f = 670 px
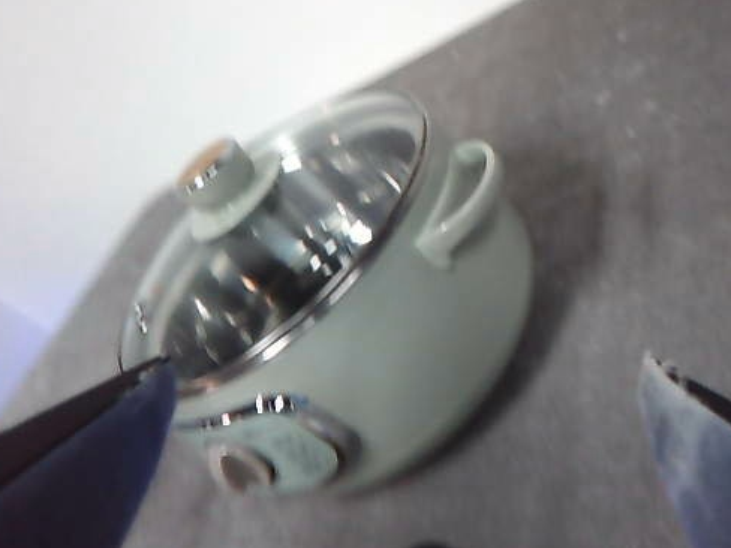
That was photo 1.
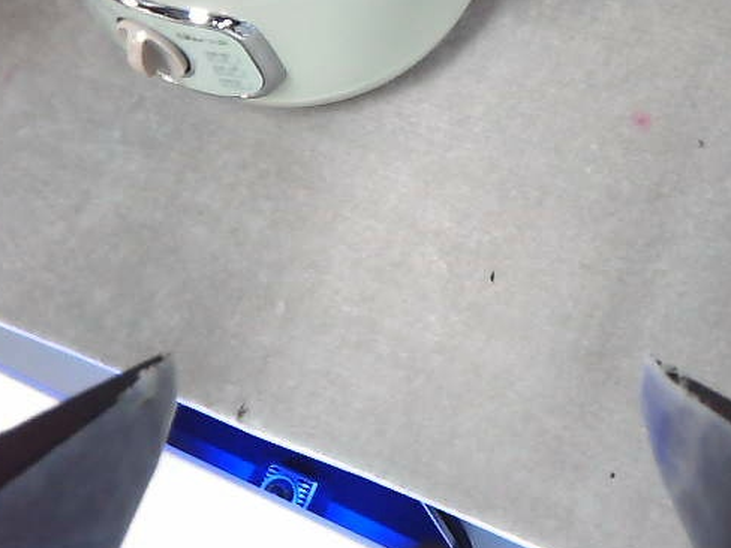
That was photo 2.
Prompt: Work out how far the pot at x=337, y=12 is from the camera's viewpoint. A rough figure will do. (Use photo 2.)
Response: 13 inches.

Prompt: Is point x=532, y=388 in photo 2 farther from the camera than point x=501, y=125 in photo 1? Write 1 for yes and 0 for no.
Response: 0

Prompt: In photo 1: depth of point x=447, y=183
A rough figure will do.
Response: 14 inches.

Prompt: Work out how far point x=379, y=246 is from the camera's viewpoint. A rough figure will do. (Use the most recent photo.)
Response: 16 inches.

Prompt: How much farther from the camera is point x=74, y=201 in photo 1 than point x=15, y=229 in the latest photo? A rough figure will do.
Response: 27 inches.

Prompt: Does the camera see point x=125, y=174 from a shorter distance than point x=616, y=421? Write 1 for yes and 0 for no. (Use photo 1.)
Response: 0

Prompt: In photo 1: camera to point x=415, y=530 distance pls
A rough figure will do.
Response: 15 inches.

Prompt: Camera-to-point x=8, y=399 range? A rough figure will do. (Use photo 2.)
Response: 17 inches.

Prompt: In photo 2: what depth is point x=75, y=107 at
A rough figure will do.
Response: 18 inches.

